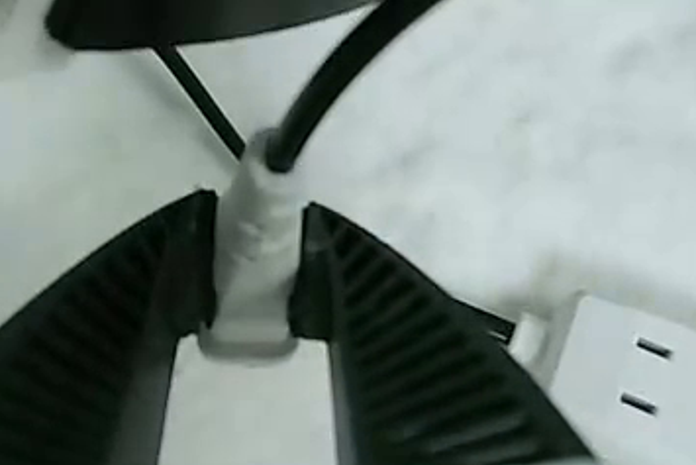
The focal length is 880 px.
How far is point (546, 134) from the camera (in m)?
0.22
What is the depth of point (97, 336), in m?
0.10
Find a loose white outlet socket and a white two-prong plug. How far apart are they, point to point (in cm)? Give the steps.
Loose white outlet socket: pixel (681, 399), depth ~ 18.2 cm
White two-prong plug: pixel (249, 285), depth ~ 12.5 cm
Gap across the image ~ 9.2 cm
Depth gap = 18.2 - 12.5 = 5.7 cm
Straight-line distance = sqrt(gap across the image**2 + depth gap**2) = sqrt(9.2**2 + 5.7**2) = 10.8 cm
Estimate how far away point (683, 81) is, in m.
0.23
